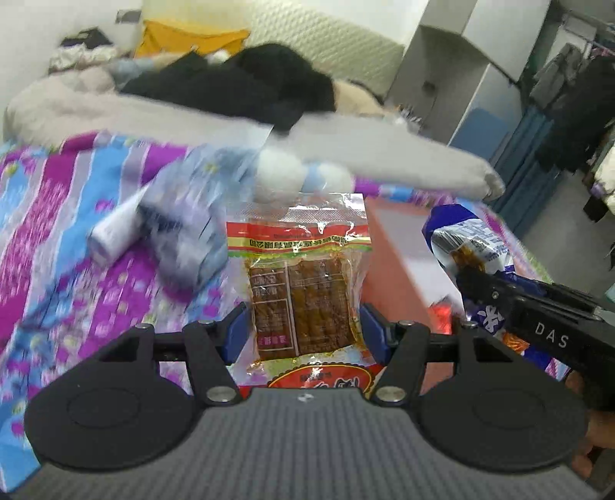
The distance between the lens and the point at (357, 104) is 1159 millimeters.
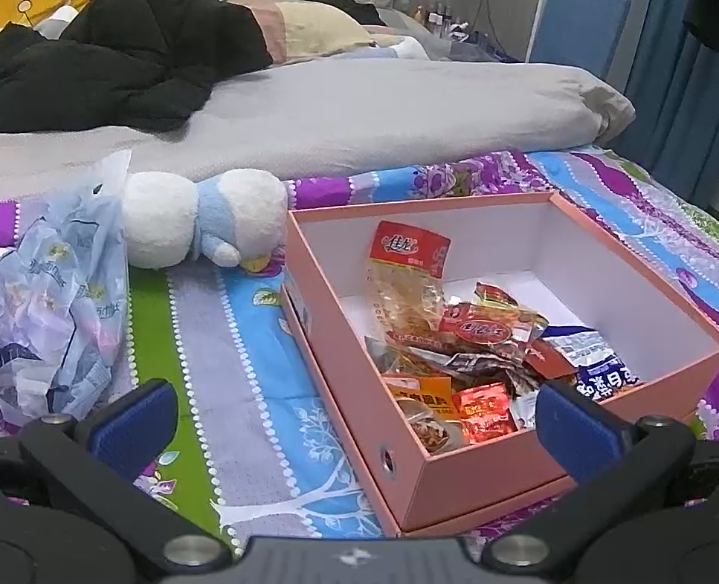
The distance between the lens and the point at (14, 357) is 389 millimeters.
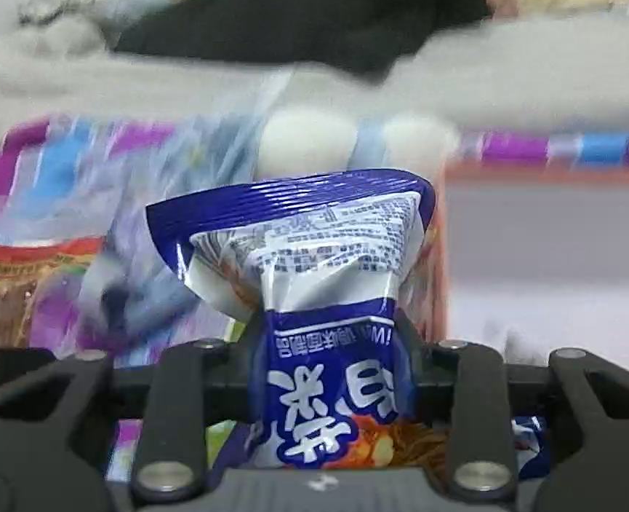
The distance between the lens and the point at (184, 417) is 74 millimeters.
